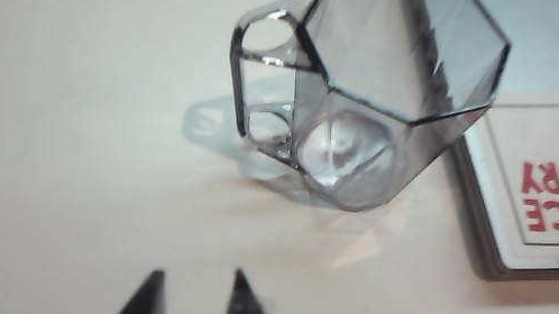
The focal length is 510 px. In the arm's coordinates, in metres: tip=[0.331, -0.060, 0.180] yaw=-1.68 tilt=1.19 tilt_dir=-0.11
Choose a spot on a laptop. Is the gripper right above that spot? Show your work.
Laptop: at (542, 6)
Spot straight below the gripper: below the picture
Error right in the picture: about 0.195 m
Error up in the picture: about 0.218 m
Picture right, in the arm's axes = (cos(yaw), sin(yaw)) = (cos(-1.68), sin(-1.68)) = (-0.109, -0.994)
Picture up, in the arm's axes = (-sin(yaw), cos(yaw)) = (0.994, -0.109)
Move = error right * picture right + error up * picture up = 0.195 * (-0.109, -0.994) + 0.218 * (0.994, -0.109) = (0.195, -0.218) m
Goal = tip + move = (0.331, -0.060) + (0.195, -0.218) = (0.526, -0.278) m
Length of the move = sqrt(0.195^2 + (-0.218)^2) = 0.292 m
Lined up (within 0.02 m)? 0.292 >= 0.02, so no
